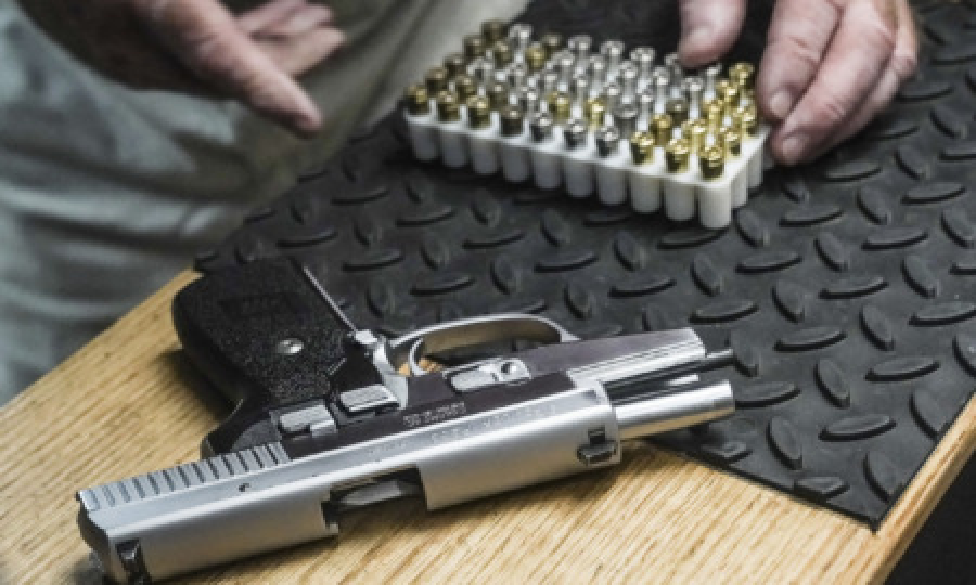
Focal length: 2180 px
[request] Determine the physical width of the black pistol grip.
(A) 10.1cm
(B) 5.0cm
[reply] (B) 5.0cm
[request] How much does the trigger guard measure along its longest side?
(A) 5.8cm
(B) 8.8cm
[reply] (A) 5.8cm
